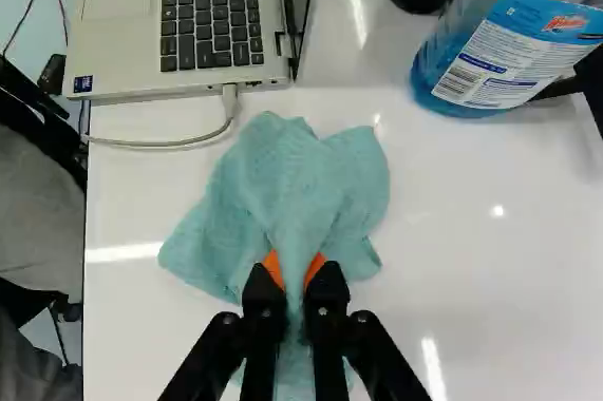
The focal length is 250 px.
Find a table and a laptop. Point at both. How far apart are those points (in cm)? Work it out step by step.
Table: at (496, 307), depth ≈ 21.3 cm
Laptop: at (129, 43), depth ≈ 24.9 cm
Offset in the image plane ≈ 42.0 cm
Depth offset = 24.9 − 21.3 = 3.6 cm
Straight-line distance = √(offset in the image plane² + depth offset²) = √(42.0² + 3.6²) = 42.2 cm
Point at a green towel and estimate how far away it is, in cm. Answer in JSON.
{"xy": [297, 179], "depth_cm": 15.8}
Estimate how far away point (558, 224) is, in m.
0.229
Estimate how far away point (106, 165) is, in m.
0.234
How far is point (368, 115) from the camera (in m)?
0.252
